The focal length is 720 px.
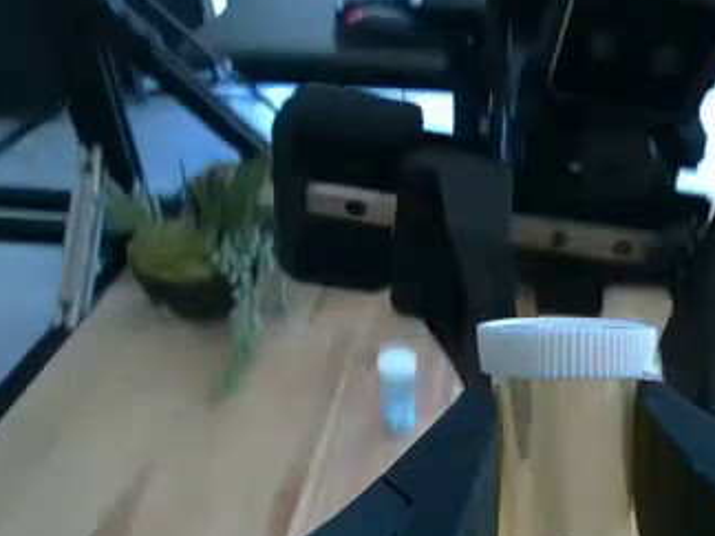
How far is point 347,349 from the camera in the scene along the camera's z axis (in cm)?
58.9

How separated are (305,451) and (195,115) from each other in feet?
0.952

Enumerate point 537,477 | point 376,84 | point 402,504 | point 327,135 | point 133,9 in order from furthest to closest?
1. point 376,84
2. point 133,9
3. point 327,135
4. point 537,477
5. point 402,504

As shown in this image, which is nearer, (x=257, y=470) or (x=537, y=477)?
(x=537, y=477)

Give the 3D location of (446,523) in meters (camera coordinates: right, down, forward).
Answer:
(0.008, 0.023, 0.064)

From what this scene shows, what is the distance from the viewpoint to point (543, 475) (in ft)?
0.319

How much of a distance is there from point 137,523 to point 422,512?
451 mm

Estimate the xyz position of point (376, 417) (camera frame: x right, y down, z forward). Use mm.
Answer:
(15, 110, 527)

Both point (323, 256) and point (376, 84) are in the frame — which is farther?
point (376, 84)

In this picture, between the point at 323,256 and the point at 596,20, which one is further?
the point at 323,256

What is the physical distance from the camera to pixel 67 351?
2.019 ft

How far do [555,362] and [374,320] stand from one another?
51.9cm

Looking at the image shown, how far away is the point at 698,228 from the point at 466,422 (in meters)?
0.138

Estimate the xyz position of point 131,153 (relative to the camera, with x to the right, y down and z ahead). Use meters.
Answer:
(-0.187, -0.097, 0.659)

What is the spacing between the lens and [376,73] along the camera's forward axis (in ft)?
3.169

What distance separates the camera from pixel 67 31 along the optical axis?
60.6cm

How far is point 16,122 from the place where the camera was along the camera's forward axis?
312.7 centimetres

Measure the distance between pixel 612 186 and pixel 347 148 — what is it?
72 millimetres

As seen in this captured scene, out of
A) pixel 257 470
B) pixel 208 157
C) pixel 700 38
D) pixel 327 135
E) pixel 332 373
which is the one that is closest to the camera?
pixel 700 38

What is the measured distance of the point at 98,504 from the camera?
1.604 feet

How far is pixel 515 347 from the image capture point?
4.09 inches

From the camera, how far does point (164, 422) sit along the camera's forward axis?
0.544m

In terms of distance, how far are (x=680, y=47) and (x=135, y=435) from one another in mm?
469
